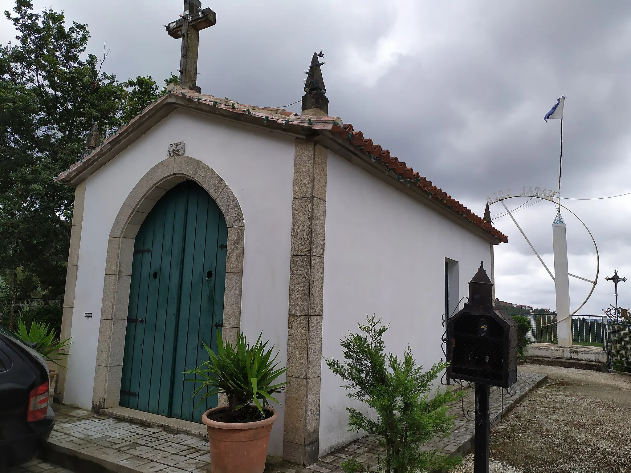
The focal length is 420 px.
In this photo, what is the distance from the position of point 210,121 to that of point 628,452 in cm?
612

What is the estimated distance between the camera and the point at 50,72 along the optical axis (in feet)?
39.1

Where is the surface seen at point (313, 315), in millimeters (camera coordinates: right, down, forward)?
(-22, 735, 3924)

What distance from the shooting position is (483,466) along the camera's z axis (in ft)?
10.1

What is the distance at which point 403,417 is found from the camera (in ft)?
9.64

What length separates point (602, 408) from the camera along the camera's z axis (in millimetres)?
6840

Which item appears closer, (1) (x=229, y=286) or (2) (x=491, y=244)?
(1) (x=229, y=286)

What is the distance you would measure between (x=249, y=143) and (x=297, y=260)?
4.92 ft

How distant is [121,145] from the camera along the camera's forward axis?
586cm

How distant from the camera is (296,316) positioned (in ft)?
13.0

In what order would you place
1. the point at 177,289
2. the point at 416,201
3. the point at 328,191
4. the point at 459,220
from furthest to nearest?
the point at 459,220
the point at 416,201
the point at 177,289
the point at 328,191

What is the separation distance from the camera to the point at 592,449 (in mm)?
4789

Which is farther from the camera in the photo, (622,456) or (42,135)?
(42,135)

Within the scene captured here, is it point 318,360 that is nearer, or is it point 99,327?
point 318,360

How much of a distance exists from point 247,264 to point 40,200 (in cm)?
883

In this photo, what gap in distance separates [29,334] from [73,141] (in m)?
8.23

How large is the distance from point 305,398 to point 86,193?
15.2 ft

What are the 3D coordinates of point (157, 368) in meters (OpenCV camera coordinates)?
(-1.96, 1.64, 5.23)

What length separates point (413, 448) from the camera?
9.87 ft

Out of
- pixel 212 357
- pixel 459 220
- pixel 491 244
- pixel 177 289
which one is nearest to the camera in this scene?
pixel 212 357

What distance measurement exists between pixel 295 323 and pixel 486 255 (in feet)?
23.7

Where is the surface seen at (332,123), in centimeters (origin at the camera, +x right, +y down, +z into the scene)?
(16, -108, 402)

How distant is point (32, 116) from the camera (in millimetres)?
11516
